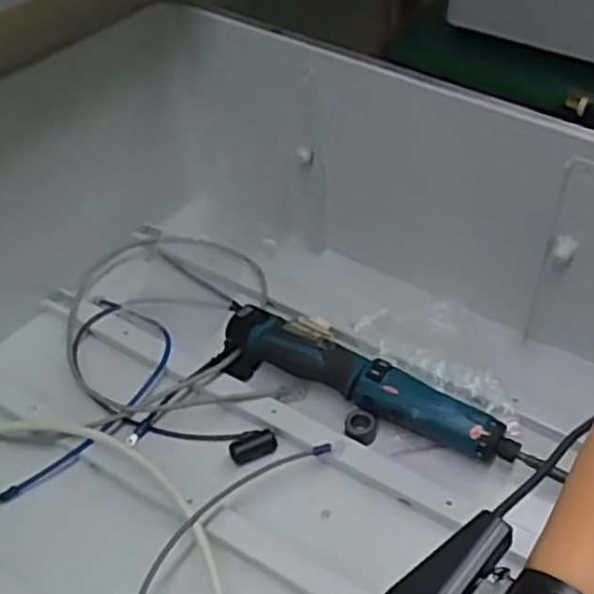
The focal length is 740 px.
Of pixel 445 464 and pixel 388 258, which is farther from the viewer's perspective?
pixel 388 258

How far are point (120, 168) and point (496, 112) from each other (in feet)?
1.701

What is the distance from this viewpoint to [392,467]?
24.24 inches

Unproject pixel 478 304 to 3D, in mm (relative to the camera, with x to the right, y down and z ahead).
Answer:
(193, 7, 781)

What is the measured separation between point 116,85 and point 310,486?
55.1 centimetres

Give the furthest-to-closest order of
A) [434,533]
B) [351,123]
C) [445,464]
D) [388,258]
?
[388,258], [351,123], [445,464], [434,533]

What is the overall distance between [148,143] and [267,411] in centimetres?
42.4

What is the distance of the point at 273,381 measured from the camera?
0.701 meters

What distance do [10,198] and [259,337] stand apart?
0.486m

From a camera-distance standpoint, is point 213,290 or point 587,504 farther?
point 213,290

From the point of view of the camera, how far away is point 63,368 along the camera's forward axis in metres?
0.725

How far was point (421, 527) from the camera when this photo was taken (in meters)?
0.573

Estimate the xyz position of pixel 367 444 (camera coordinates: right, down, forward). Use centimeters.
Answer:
(6.2, 12.9, 64.2)

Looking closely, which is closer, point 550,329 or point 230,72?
point 550,329

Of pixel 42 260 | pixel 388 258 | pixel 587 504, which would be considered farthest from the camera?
pixel 42 260

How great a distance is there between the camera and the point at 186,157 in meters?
0.925

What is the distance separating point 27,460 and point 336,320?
0.322 meters

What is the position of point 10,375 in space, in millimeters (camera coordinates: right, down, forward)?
(-266, 76, 730)

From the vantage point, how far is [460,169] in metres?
0.681

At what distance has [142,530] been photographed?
23.17 inches

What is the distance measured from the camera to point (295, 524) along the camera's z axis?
581 millimetres

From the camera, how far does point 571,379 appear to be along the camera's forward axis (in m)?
0.682

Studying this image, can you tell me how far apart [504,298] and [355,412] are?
8.49 inches
